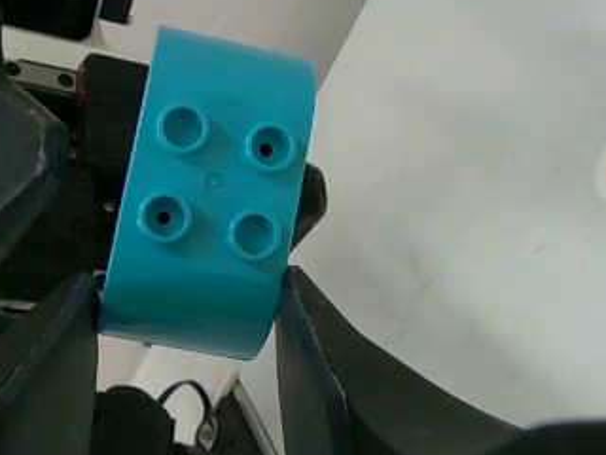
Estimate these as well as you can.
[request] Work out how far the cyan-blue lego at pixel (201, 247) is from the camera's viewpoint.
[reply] Around 13.0cm.
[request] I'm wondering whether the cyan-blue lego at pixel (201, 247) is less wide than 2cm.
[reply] No.
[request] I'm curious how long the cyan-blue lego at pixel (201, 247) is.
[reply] Around 5.6cm.
